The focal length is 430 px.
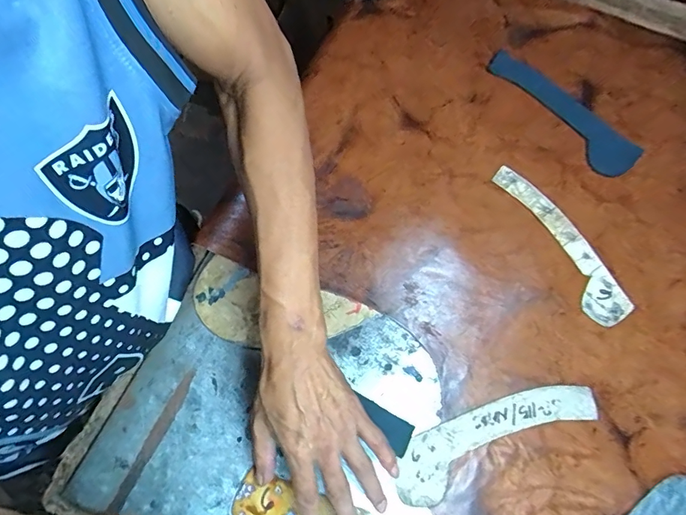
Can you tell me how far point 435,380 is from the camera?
0.442 metres

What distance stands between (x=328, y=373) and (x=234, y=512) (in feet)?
0.520

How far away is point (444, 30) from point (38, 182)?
54.3 centimetres

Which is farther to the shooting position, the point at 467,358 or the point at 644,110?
the point at 644,110

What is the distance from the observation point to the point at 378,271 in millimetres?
469

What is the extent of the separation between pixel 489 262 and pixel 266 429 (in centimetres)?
29.2

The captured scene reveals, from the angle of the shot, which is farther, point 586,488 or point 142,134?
point 586,488

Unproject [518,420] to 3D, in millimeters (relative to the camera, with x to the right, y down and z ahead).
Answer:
(167, 157, 435)

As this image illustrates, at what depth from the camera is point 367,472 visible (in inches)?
14.48

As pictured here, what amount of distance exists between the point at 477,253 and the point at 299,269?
8.94 inches

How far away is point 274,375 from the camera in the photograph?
35.2 cm

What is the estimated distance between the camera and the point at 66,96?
193mm

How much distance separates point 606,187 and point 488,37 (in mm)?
238

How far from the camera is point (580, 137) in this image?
0.546 m

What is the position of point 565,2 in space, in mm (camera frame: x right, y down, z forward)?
(295, -341, 612)

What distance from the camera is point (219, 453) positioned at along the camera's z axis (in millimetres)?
394

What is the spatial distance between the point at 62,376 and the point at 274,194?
0.206 m

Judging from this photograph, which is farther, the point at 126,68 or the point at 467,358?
the point at 467,358

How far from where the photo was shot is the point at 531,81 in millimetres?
557

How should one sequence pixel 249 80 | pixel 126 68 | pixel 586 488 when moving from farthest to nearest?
1. pixel 586 488
2. pixel 249 80
3. pixel 126 68

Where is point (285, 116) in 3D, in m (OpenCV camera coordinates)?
(-0.045, -0.109, 0.329)

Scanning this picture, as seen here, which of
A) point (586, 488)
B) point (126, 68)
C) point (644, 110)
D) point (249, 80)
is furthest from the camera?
point (644, 110)

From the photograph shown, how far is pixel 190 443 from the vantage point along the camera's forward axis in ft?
1.289
